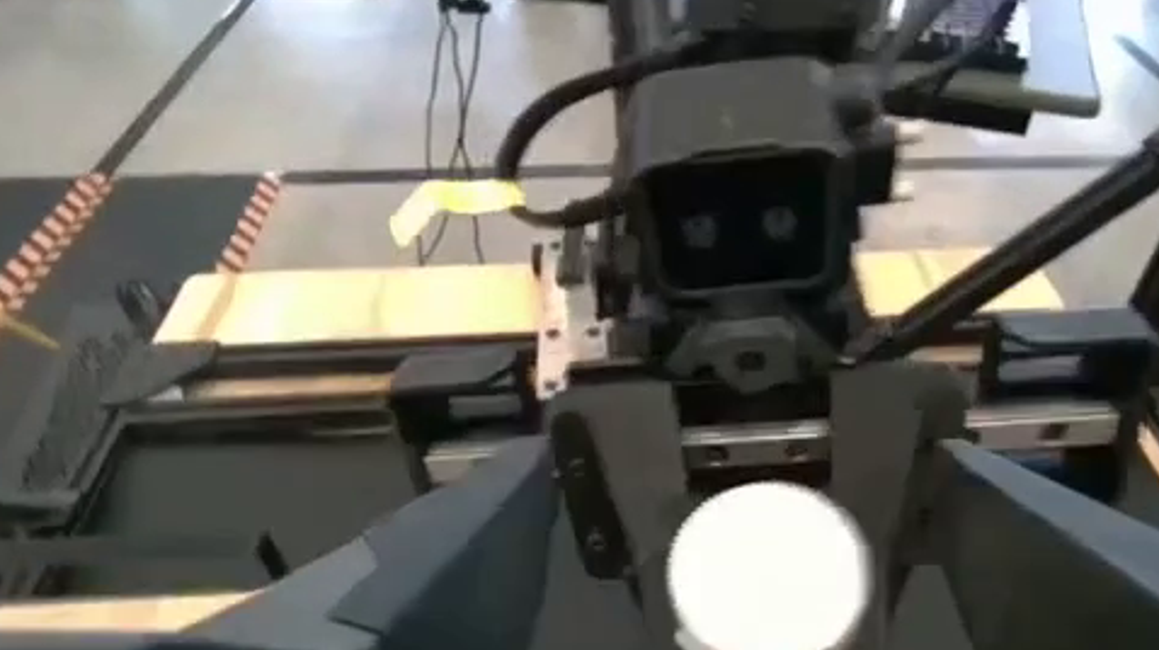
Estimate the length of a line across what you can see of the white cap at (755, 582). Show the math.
Physical size ≈ 2.7 cm
Edges: (668, 582), (869, 582)
Size in pixels = 869 - 668 = 201 px
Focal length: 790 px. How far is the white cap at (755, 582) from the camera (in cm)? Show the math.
Distance from the camera = focal length × physical size / size in pixels = 790 × 2.7 / 201 = 10.6 cm
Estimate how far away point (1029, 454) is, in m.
0.195
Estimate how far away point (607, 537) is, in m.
0.192
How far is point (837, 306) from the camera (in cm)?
20.0
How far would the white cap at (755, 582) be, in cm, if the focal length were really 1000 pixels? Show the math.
Distance from the camera = focal length × physical size / size in pixels = 1000 × 2.7 / 201 = 13.4 cm
